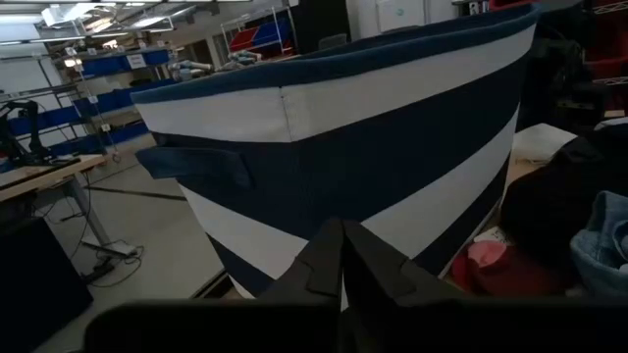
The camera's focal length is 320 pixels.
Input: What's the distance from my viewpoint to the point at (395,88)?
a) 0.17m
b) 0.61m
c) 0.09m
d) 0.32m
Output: a
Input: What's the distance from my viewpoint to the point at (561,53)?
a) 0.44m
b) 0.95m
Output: a
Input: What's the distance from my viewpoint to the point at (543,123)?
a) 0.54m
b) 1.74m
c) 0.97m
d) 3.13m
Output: a
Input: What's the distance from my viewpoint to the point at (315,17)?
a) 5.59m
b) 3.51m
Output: b
